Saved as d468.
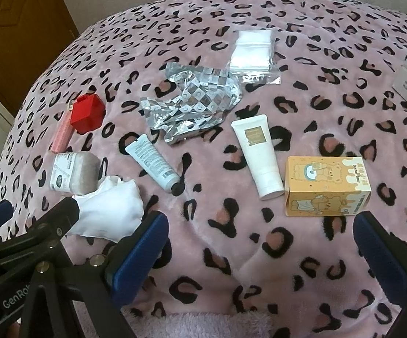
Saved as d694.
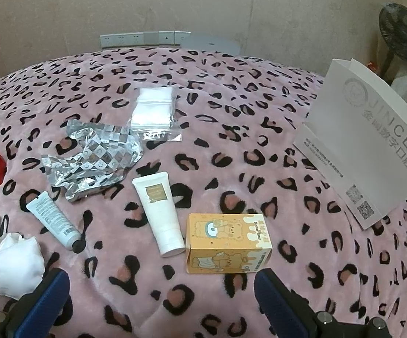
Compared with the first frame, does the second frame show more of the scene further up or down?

up

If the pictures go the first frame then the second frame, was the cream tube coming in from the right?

yes

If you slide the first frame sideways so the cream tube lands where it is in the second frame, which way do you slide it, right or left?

left

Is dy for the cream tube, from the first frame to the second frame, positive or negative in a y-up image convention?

negative

